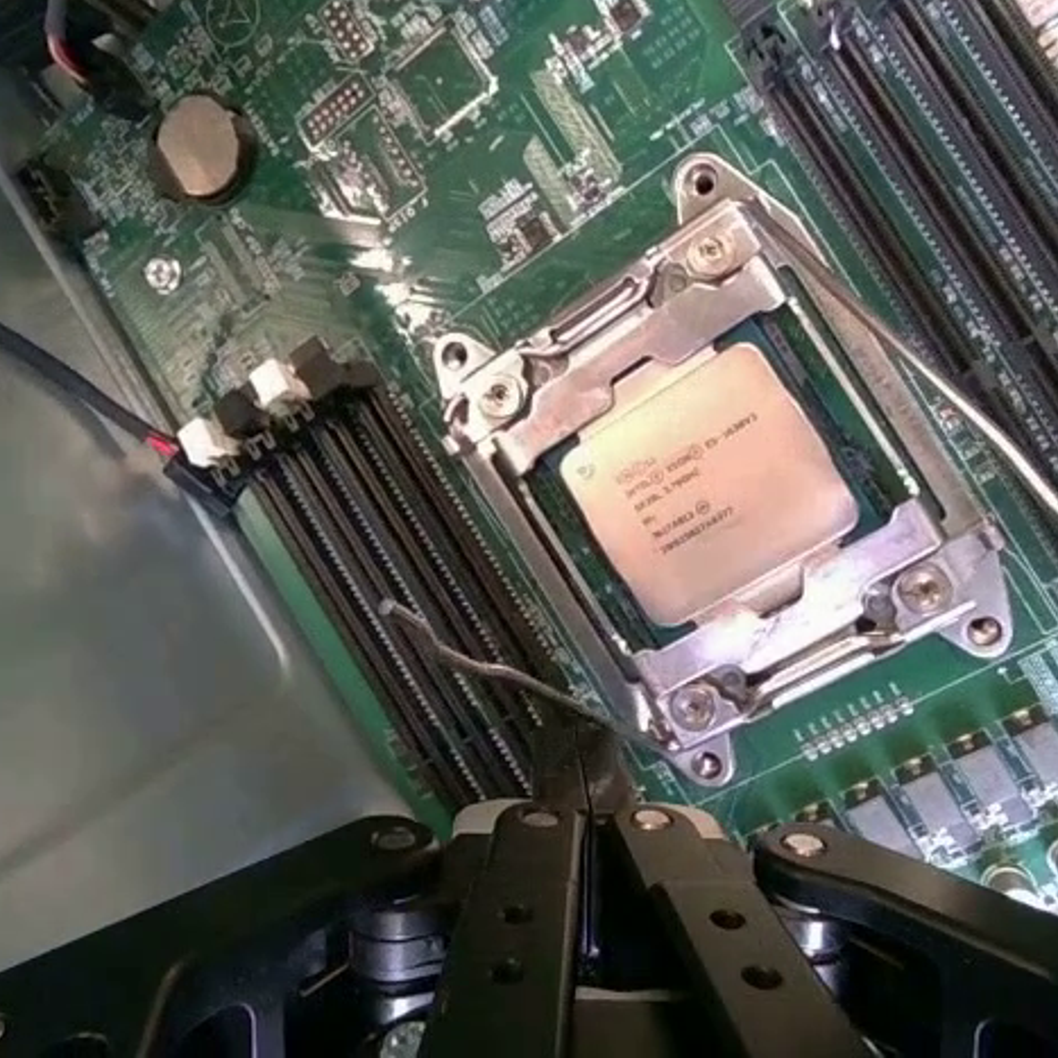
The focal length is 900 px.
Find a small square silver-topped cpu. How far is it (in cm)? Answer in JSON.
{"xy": [710, 485], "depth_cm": 16.2}
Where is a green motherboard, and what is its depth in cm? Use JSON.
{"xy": [472, 139], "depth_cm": 17.3}
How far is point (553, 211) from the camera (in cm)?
17.0
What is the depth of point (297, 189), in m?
0.185
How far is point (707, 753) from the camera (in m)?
0.176
